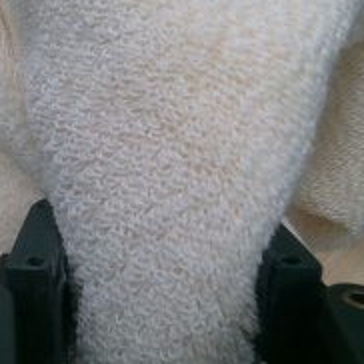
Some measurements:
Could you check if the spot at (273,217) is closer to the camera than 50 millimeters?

No

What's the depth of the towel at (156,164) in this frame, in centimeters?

Approximately 7.9 centimeters

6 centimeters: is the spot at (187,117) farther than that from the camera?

Yes

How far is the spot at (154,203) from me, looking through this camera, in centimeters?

Approximately 7.9 centimeters

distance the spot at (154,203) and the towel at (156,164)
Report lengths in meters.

Approximately 0.007 meters

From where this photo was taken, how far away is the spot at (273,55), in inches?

Approximately 3.2 inches

